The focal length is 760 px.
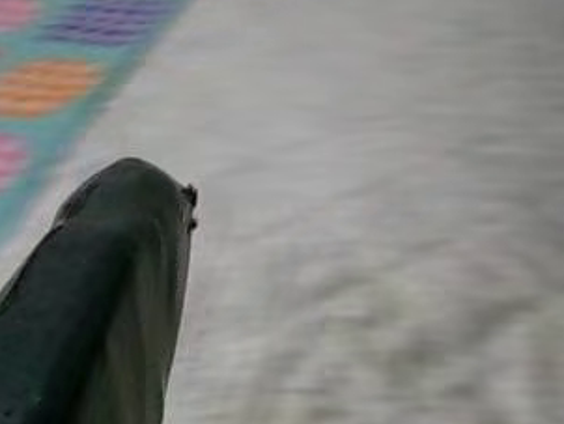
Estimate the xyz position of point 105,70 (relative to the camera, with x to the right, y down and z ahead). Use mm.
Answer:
(-206, -168, 907)

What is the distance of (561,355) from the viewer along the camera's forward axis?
55.7 cm

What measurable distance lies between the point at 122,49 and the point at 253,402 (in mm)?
552

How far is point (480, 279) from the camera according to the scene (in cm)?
62.2

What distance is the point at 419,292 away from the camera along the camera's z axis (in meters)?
0.614

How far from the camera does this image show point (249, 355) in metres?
0.572

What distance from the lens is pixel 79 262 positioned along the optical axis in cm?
7.1

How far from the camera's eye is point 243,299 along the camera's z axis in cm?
61.6

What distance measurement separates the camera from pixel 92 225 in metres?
0.078

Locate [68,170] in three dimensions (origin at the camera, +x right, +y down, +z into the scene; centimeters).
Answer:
(-20.8, -4.1, 76.3)

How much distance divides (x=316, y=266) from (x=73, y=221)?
56.8 centimetres

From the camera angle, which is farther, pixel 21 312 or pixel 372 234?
pixel 372 234

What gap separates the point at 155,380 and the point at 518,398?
49.1 centimetres

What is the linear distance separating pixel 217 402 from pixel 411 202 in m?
0.268

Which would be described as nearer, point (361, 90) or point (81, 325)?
point (81, 325)

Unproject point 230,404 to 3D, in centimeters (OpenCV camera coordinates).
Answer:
(-3.4, 13.2, 54.0)

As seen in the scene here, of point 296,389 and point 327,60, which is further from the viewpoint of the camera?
point 327,60

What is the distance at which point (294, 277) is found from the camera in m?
0.634

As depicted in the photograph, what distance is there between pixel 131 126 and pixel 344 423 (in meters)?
0.427

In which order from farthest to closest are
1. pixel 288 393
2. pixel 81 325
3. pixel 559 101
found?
pixel 559 101 > pixel 288 393 > pixel 81 325

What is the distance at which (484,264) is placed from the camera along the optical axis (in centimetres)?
63.6

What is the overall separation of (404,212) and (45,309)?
64.0cm

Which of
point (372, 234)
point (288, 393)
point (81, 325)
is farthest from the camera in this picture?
point (372, 234)
